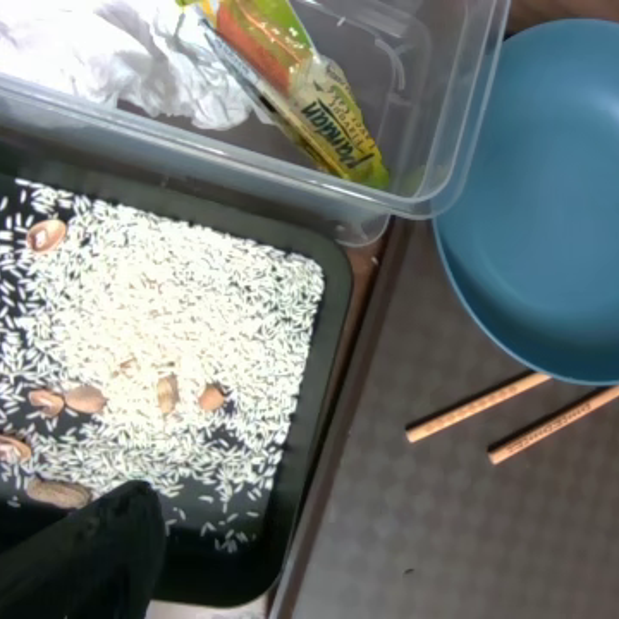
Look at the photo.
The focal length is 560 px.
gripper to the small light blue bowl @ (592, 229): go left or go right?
Right
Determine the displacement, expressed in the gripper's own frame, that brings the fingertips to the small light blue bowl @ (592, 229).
Right by 0.128 m, down by 0.038 m, forward by 0.273 m
